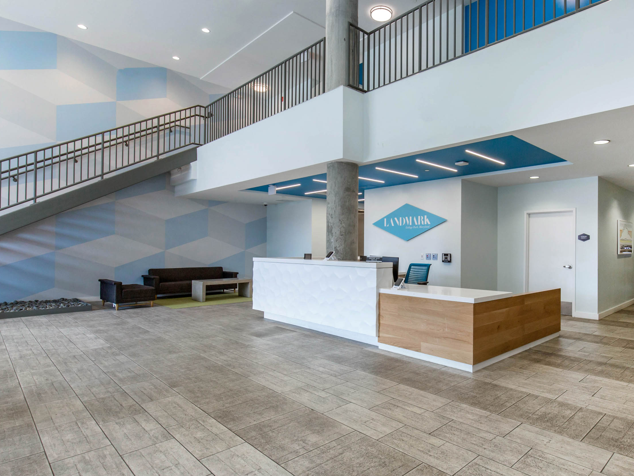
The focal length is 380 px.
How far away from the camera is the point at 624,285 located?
359 inches

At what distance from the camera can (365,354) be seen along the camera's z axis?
15.8 ft

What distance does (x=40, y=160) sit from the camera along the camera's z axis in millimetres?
9066

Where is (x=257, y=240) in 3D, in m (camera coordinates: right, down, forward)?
(-2.14, 0.10, 13.64)

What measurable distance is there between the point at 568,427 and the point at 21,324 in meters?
7.97

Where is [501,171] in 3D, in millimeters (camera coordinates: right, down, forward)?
(3695, -1331, 7581)

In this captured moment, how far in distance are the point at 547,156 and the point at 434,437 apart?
542 centimetres

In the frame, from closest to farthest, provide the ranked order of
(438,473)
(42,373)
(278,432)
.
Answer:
(438,473), (278,432), (42,373)

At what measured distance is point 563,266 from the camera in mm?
8065

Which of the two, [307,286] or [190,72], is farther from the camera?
[190,72]

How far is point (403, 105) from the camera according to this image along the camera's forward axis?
5647 millimetres

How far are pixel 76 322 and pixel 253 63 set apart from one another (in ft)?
27.0

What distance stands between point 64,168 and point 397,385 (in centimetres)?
966

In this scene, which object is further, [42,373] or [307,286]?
[307,286]

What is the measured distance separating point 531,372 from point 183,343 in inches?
174

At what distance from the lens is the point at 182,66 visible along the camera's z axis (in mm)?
11258

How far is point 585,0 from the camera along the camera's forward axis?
5515 millimetres

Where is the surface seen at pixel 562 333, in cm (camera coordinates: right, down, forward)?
(399, 156, 615)

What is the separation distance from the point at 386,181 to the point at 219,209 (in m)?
6.09

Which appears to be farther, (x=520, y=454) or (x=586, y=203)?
(x=586, y=203)

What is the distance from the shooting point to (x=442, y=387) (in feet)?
12.1

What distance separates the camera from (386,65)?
8261 millimetres

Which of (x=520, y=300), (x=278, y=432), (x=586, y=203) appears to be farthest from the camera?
(x=586, y=203)
